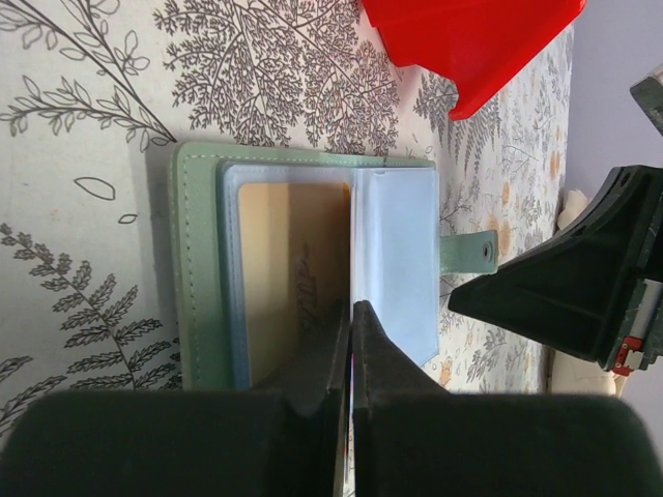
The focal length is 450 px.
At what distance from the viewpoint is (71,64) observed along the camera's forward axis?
0.092 meters

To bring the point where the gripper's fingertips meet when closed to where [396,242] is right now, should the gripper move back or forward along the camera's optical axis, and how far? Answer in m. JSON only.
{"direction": "forward", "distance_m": 0.039}

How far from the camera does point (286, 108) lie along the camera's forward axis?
0.469ft

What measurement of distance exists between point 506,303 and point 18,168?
224 millimetres

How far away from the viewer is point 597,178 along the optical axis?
662 mm

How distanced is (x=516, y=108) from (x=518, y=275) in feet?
0.690

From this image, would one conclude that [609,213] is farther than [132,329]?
Yes

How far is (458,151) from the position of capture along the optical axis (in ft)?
0.886

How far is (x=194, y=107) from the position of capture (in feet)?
0.378

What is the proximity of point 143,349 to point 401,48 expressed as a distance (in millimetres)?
151

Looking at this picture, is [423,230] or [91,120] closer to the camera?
[91,120]

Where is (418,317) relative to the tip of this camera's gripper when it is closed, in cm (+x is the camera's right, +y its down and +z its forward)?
(3.2, 1.1, 5.3)

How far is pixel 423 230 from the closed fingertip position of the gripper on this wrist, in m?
0.073

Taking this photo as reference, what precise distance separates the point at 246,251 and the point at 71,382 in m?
0.049

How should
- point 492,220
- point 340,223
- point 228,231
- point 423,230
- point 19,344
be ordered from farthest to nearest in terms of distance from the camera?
point 492,220 > point 423,230 > point 340,223 > point 228,231 > point 19,344

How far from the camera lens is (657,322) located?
0.196 meters

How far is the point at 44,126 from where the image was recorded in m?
0.088

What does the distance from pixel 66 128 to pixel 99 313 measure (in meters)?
0.038

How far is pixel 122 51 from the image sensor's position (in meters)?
0.100

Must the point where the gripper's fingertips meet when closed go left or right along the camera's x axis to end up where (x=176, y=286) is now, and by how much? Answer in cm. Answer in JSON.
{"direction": "left", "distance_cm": 4.5}

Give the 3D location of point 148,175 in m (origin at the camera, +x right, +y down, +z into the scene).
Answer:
(-0.042, -0.017, 0.106)

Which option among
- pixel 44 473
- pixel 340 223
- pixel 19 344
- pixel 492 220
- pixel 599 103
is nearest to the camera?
pixel 44 473

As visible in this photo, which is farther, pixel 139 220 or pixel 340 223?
pixel 340 223

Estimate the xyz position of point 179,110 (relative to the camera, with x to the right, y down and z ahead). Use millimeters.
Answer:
(-37, -34, 112)

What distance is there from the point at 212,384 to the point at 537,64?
1.541 ft

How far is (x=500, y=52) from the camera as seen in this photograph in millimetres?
161

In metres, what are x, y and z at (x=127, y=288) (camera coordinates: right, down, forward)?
(-0.046, 0.009, 0.103)
